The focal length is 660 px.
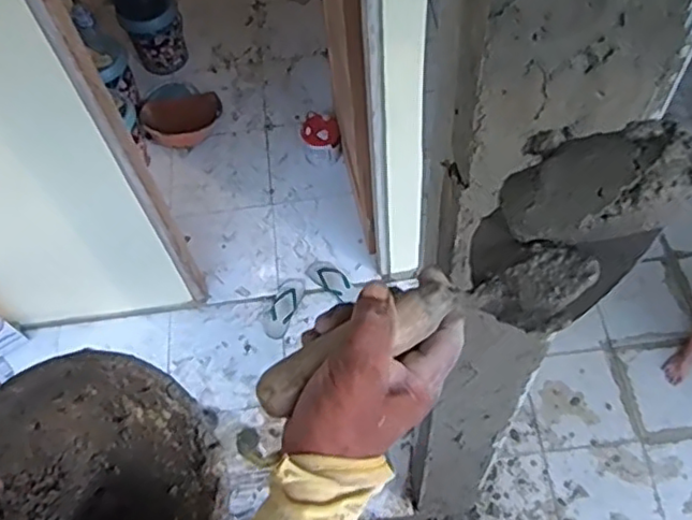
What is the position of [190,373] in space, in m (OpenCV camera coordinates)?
(-0.672, 0.490, 2.867)

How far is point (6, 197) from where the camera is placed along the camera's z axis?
241.3 centimetres

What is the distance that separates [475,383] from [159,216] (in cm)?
152.0

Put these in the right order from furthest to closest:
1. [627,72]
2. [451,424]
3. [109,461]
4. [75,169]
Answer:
[75,169] > [451,424] > [109,461] > [627,72]

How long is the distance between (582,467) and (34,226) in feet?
7.75

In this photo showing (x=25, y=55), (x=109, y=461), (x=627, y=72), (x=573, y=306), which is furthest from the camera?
(x=25, y=55)

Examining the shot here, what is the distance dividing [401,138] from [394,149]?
2.30 inches

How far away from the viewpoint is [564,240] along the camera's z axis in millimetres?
397

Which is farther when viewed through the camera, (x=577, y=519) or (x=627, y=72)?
(x=577, y=519)

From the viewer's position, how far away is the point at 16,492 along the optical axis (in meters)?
0.74

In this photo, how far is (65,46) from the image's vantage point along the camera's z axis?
5.728ft

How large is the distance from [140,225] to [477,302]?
2.51 metres

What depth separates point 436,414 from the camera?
152.0 cm

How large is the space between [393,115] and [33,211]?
141.9 cm

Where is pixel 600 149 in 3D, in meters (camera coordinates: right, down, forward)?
(0.149, -0.064, 0.384)

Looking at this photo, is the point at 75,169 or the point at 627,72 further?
the point at 75,169

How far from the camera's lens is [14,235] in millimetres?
2546

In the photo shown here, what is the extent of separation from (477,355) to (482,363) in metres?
0.06

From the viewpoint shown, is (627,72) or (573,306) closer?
(573,306)

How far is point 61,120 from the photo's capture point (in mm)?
2293

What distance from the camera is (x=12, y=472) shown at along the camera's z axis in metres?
0.75

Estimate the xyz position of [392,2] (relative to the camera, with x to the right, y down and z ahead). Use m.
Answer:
(0.123, -0.683, 1.751)

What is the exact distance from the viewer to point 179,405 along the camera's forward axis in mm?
726
